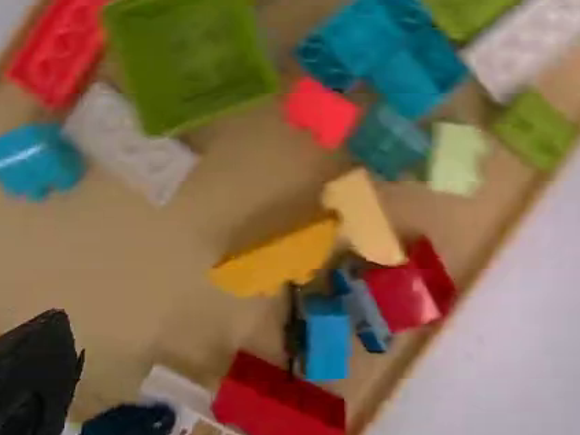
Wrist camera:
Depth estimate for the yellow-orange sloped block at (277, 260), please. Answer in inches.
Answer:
9.8
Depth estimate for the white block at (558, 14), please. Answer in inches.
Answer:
10.2
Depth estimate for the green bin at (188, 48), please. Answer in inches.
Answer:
9.5
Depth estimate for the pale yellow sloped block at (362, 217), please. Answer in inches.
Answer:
9.7
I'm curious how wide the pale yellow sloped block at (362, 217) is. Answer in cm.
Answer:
2.4
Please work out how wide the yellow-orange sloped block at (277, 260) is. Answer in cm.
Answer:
2.2
